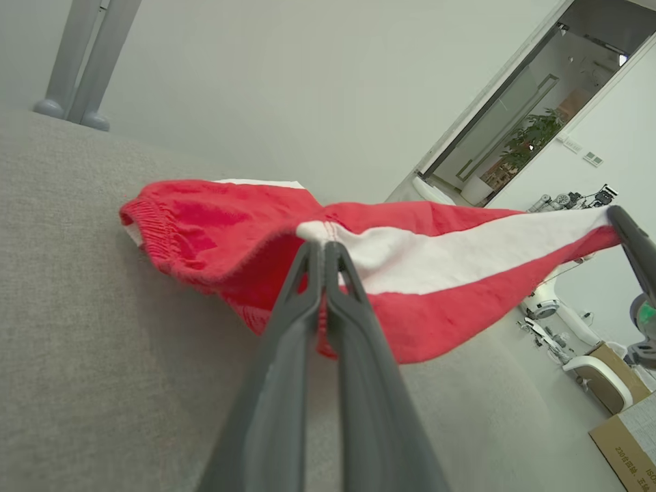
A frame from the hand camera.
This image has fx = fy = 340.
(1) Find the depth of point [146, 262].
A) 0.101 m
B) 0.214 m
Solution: B)
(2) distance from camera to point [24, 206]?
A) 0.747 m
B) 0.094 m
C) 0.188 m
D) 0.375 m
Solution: C)
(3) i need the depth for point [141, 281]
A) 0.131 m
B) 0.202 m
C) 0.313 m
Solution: B)
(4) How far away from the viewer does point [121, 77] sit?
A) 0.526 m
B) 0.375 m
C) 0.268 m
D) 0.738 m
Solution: A)
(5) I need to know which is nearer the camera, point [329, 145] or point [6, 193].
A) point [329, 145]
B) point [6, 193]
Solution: B)
